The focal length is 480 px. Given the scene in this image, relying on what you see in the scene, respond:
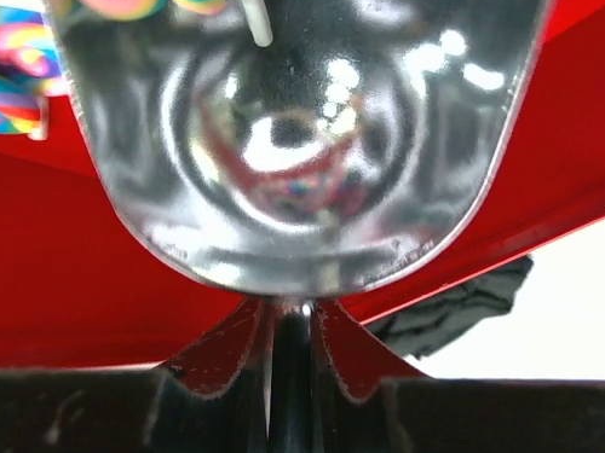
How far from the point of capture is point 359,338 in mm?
90

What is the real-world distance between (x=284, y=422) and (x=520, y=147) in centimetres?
12.2

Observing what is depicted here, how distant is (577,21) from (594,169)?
0.051m

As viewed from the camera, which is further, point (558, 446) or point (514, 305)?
point (514, 305)

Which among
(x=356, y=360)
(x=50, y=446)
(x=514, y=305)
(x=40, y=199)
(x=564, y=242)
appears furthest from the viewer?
(x=514, y=305)

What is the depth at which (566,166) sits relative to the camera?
147mm

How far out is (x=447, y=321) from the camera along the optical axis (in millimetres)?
460

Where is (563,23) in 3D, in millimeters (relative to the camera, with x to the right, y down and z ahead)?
(84, -66, 150)

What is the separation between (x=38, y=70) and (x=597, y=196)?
0.497 ft

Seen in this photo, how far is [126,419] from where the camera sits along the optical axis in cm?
3.1

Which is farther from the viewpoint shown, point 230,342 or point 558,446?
point 230,342

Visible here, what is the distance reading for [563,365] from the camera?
465 mm

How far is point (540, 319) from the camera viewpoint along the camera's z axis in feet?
1.583

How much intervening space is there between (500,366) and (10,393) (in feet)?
1.923

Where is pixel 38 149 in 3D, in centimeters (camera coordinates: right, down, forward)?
(-7.7, -2.3, 13.7)

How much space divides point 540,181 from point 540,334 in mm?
394

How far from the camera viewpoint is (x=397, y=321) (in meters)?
0.421

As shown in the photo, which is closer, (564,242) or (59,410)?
(59,410)

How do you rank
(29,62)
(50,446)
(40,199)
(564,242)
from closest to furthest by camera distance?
(50,446) → (29,62) → (40,199) → (564,242)

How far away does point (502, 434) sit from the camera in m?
0.030

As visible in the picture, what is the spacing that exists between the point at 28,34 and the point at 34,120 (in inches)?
0.97

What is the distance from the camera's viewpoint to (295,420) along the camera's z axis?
3.45 inches

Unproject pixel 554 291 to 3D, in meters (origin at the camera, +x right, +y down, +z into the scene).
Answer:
(0.248, 0.064, 0.462)
